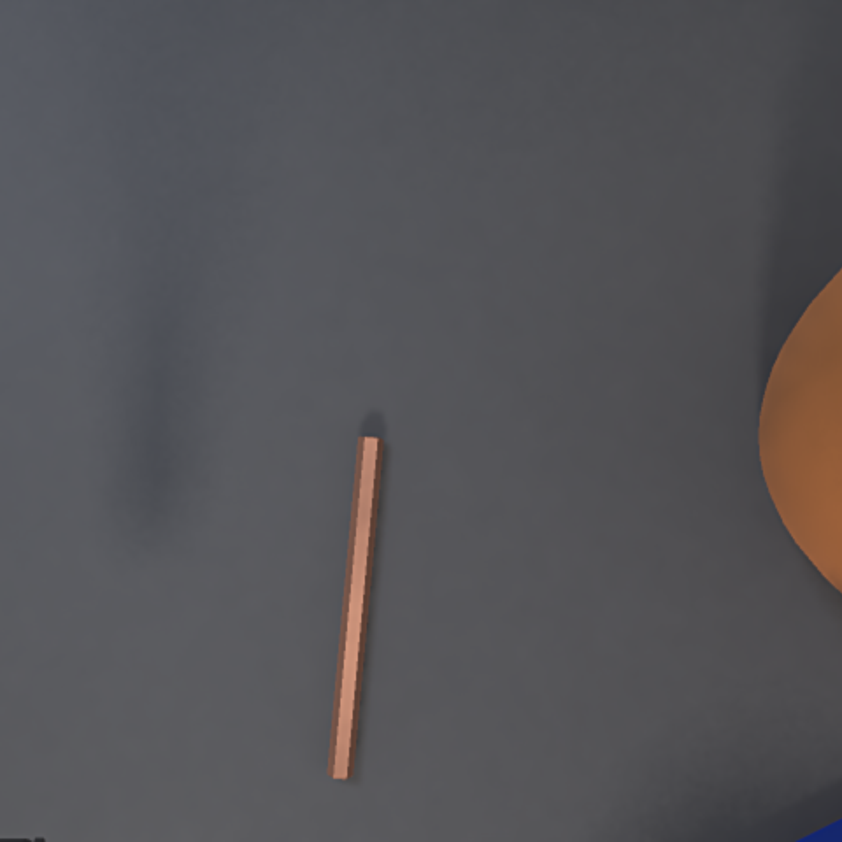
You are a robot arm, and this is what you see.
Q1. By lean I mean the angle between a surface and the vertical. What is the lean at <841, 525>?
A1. 5°

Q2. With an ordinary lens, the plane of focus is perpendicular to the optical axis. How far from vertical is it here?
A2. 85°

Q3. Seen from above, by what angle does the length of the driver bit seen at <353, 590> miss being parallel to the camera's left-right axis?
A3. 85°

